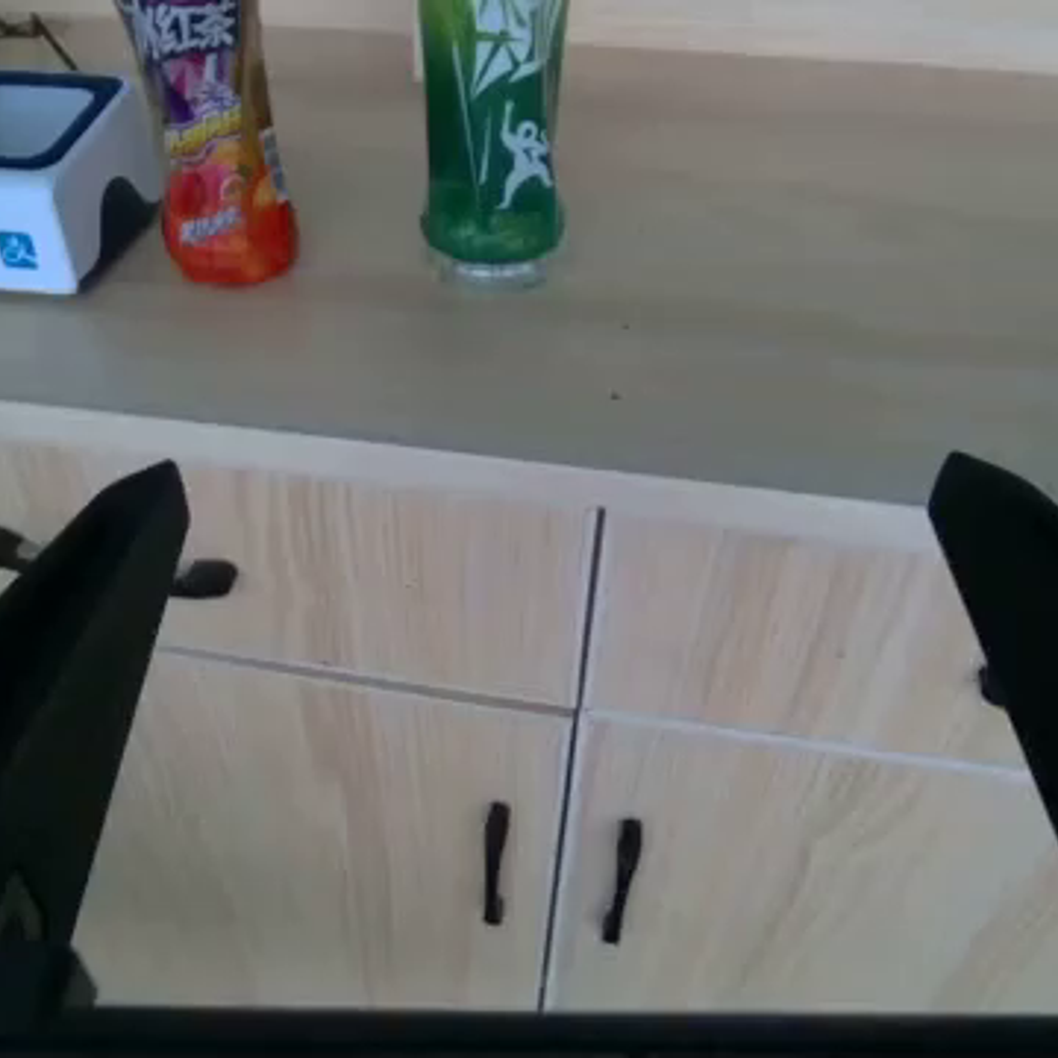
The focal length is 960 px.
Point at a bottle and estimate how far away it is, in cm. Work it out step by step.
Location: (227, 218)
Edges: (164, 146), (271, 127)
Apparent size = √((271 - 164)² + (146 - 127)²) = 109 px
Physical size ≈ 4.7 cm
Distance = focal length × physical size / apparent size = 960 × 4.7 / 109 = 41.4 cm
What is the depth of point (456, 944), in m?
0.73
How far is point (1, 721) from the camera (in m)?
0.08
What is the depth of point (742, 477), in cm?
36.9
